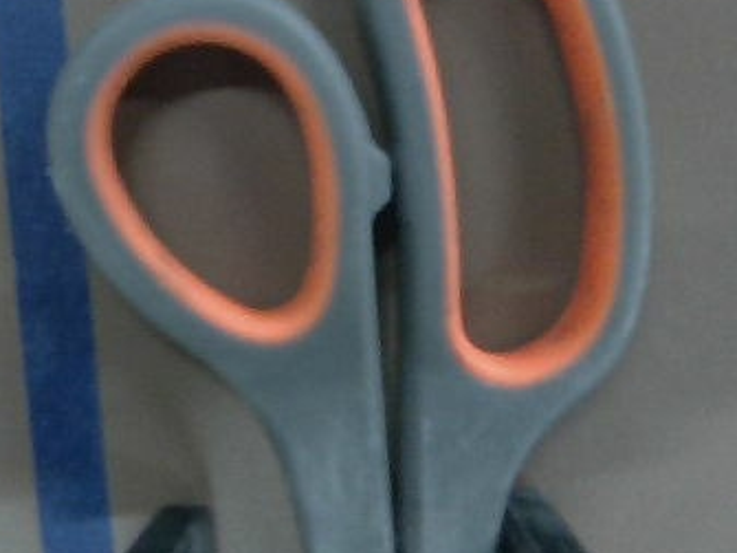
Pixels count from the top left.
| depth at the spot at (x=381, y=402) (meters) | 0.139 |
| camera range to the spot at (x=42, y=452) (meters) | 0.143 |
| true distance the spot at (x=183, y=36) to the spot at (x=381, y=402) (meters) | 0.055 |
| the spot at (x=520, y=47) depth estimate (meters) | 0.143 |
| the spot at (x=518, y=64) observed depth (meters) | 0.144 |
| true distance the spot at (x=155, y=274) to the spot at (x=518, y=64) (meters) | 0.058 |
| depth of the spot at (x=183, y=36) (meters) | 0.130 |
